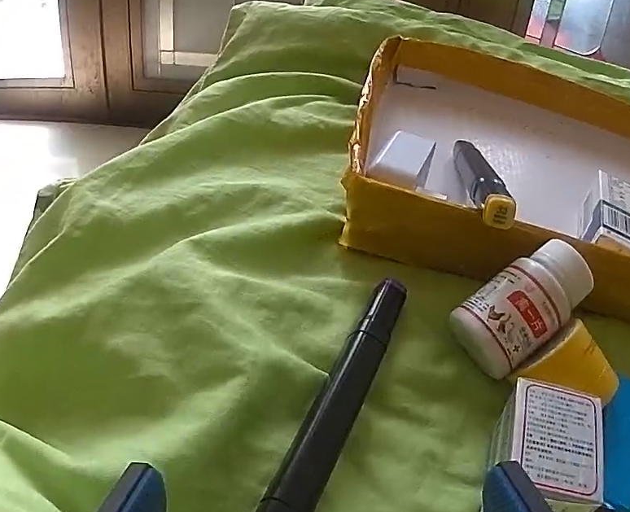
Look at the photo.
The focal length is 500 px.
Give a pixel on a long black marker, and its distance along the optical axis in cm.
(x=314, y=443), 14.9 cm
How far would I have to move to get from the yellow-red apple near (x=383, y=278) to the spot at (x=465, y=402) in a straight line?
No yellow-red apple in this image
Is the spot at (x=119, y=308) or is the yellow box near (x=429, y=235) the farther one from the camera?
The yellow box near (x=429, y=235)
how about the spot at (x=351, y=281), is it farther than 10 cm from the camera
Yes
Which of the spot at (x=597, y=322) and the spot at (x=205, y=317) is at the greater distance from the camera?
The spot at (x=597, y=322)
Estimate depth: the small white carton near (x=558, y=440).
14.1 cm
Point to the green blanket, then give the depth in cm.
(x=184, y=306), 17.5 cm
